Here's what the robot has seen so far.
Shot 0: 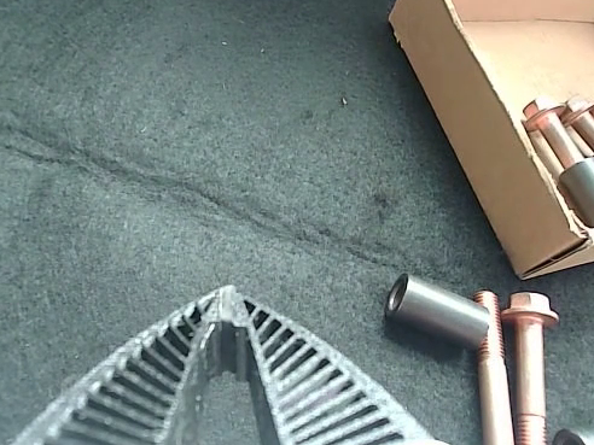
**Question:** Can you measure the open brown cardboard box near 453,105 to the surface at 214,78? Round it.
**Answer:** 11 centimeters

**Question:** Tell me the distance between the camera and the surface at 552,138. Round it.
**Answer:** 27 centimeters

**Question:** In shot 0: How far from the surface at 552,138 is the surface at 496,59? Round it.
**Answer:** 6 centimeters

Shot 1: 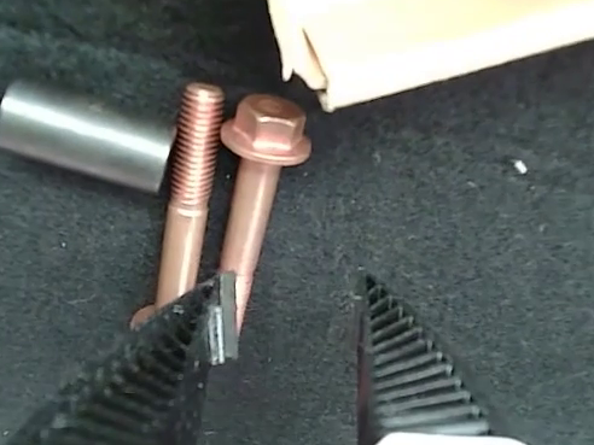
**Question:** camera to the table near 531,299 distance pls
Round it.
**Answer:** 15 centimeters

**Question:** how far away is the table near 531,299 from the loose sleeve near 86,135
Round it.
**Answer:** 12 centimeters

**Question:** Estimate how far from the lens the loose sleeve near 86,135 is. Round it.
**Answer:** 12 centimeters

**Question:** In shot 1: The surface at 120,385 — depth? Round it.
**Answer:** 10 centimeters

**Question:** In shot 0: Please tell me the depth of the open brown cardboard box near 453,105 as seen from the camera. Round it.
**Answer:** 26 centimeters

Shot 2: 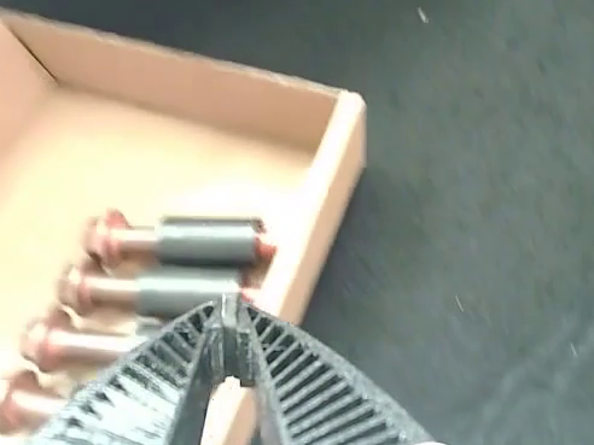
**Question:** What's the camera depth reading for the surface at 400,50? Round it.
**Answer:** 34 centimeters

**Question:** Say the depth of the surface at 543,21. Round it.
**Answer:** 34 centimeters

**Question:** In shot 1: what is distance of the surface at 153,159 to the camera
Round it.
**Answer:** 12 centimeters

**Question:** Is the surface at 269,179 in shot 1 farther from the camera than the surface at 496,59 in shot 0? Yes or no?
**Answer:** no

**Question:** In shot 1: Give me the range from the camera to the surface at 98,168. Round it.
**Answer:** 12 centimeters

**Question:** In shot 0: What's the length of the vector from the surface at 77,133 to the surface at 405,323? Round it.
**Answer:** 14 centimeters

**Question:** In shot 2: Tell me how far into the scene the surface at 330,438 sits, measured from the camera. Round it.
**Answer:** 8 centimeters

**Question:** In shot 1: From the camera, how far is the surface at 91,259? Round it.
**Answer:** 14 centimeters

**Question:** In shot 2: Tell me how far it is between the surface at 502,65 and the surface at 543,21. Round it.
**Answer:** 4 centimeters

